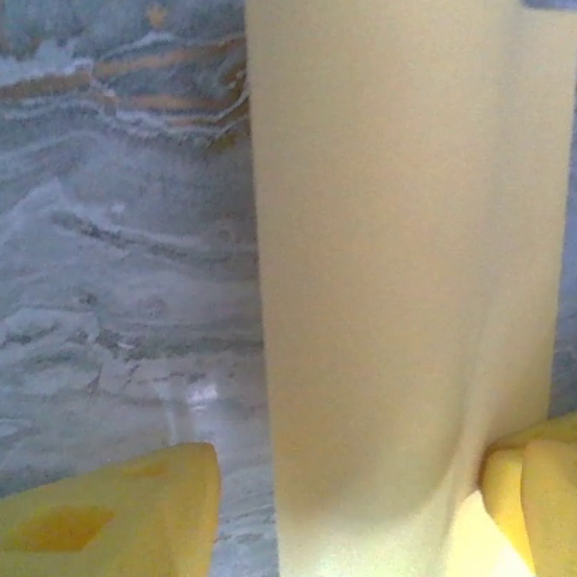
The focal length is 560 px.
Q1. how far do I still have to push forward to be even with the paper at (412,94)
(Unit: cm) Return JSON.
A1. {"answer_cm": 1.1}

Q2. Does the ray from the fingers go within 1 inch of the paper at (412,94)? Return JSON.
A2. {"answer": false}

